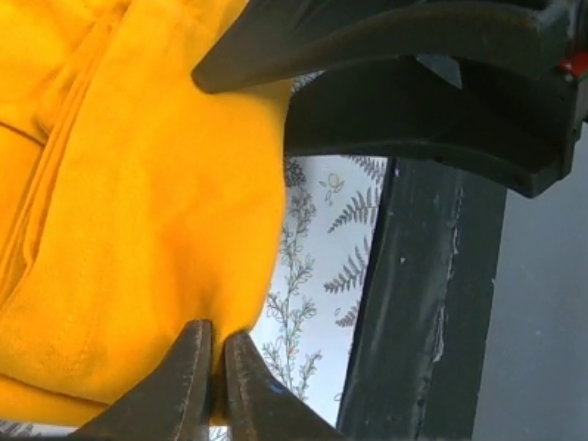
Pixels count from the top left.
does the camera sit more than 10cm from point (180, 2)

yes

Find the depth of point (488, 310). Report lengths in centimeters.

40.4cm

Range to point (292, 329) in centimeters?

27.5cm

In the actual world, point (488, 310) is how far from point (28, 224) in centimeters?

32.0cm

